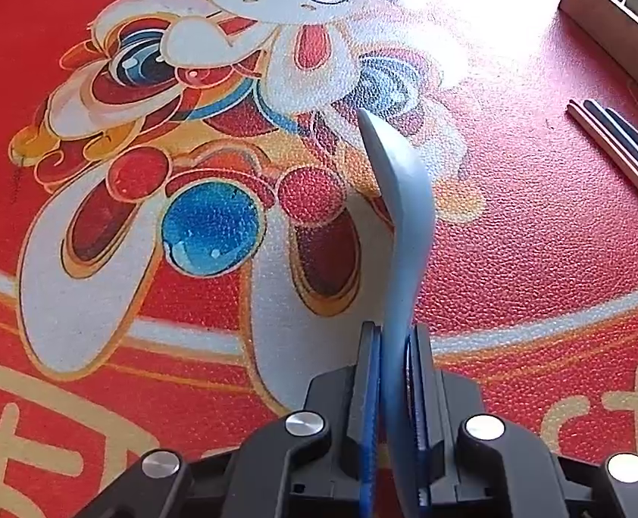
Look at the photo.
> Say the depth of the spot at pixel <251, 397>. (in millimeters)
The camera is 123 millimeters from the spot at pixel <251, 397>.
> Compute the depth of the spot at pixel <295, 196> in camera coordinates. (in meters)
Looks like 0.165 meters.
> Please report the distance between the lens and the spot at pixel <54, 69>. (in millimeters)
Around 193 millimeters.
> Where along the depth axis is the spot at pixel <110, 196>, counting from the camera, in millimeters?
Maybe 155 millimeters.
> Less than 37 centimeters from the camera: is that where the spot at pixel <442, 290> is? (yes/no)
Yes.
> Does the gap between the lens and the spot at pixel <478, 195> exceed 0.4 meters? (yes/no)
No.
